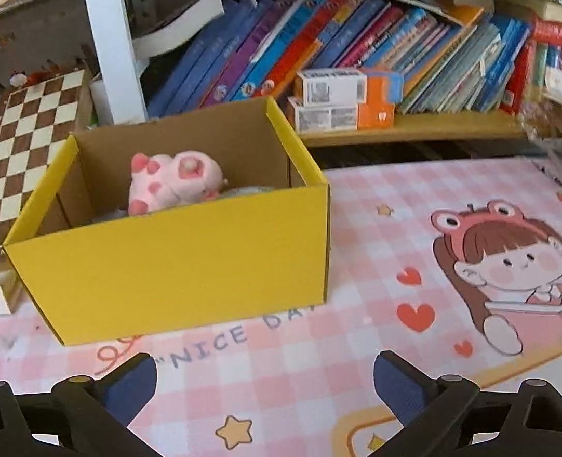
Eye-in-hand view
Weighing point (400, 167) against point (317, 258) for camera distance, the nearer is point (317, 258).
The distance from the camera to point (384, 50) is 0.520m.
Point (261, 14) lies at a distance from point (384, 50) of about 0.186m.
Measured in 3D, the distance from point (371, 90) to point (400, 167) is 0.115m.
